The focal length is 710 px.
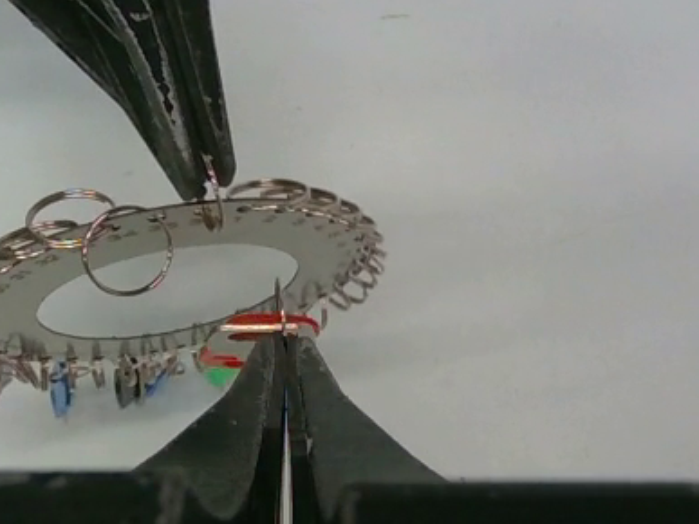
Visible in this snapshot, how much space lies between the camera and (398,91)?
0.52 metres

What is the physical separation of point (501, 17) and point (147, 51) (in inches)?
19.07

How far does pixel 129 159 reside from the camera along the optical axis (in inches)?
16.61

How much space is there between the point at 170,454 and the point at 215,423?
0.44 inches

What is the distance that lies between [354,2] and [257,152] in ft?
0.53

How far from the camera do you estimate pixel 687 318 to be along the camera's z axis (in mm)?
516

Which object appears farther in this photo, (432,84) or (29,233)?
(432,84)

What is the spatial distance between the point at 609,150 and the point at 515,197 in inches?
4.02

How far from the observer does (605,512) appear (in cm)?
3.4

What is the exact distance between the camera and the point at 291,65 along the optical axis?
0.50 metres

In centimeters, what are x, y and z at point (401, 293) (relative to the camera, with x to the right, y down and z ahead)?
(3.2, 2.0, 45.1)

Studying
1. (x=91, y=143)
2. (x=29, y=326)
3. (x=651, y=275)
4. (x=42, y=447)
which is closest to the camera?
(x=29, y=326)

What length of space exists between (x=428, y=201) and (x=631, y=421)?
7.60 inches

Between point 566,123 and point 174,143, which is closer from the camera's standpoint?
point 174,143

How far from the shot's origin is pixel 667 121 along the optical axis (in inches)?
23.30

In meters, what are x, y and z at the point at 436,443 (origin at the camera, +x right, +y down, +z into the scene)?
(0.049, 0.104, 0.410)

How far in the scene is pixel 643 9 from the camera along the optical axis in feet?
2.10

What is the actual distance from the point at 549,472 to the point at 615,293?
0.14 m

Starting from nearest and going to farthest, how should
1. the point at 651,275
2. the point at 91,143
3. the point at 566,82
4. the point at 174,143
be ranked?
the point at 174,143 → the point at 91,143 → the point at 651,275 → the point at 566,82

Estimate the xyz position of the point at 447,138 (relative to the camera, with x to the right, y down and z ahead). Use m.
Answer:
(0.069, -0.089, 0.514)

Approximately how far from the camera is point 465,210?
494 mm

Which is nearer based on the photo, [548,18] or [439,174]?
[439,174]

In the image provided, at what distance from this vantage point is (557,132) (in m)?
0.55
